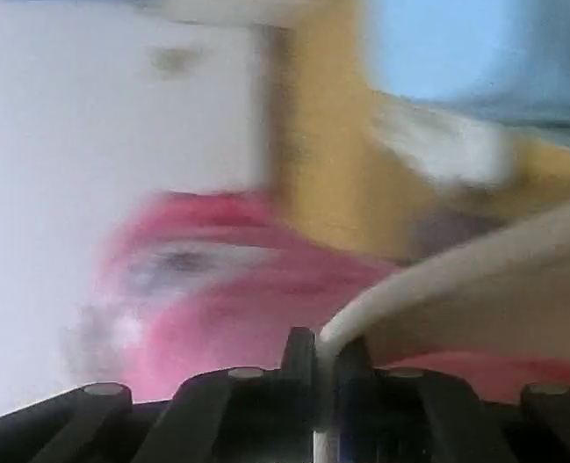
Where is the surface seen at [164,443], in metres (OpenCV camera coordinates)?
(-0.015, 0.026, 0.079)

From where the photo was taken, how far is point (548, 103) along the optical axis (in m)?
0.447

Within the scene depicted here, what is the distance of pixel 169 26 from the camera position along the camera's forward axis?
1.532m

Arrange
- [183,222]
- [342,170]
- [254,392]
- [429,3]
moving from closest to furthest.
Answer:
[254,392]
[429,3]
[183,222]
[342,170]

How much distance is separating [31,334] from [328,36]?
39.49 inches

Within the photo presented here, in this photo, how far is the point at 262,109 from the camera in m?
1.646

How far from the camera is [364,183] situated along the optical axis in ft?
4.199

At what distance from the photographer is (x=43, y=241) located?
59.10 inches

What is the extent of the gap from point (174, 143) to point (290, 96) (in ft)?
1.096

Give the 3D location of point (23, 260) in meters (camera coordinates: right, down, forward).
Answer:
(-0.626, 0.075, 1.492)

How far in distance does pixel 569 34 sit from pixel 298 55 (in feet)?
4.192

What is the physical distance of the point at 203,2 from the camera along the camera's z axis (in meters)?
1.427

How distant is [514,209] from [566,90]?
0.423 meters

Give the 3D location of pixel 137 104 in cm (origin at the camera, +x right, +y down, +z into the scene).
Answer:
(-35.5, -29.9, 153.4)

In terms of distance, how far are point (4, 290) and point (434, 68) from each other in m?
1.273

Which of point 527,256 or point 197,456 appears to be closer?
point 197,456

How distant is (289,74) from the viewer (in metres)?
1.694

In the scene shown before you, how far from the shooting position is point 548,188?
774 millimetres

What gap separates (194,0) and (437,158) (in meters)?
0.764

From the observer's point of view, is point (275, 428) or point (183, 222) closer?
point (275, 428)

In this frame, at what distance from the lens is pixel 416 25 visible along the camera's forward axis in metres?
0.561

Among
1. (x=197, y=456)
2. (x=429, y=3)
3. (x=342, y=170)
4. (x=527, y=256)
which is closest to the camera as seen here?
(x=197, y=456)

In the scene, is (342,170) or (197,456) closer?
(197,456)
